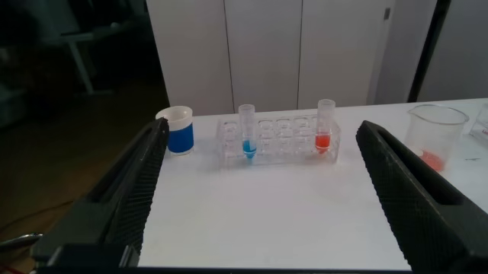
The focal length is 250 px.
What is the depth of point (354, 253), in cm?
32.9
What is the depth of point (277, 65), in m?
1.409
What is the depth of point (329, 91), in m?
1.344
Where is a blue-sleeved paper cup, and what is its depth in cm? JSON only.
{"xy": [177, 114], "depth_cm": 55.3}
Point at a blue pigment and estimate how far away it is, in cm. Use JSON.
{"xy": [249, 151], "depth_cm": 48.8}
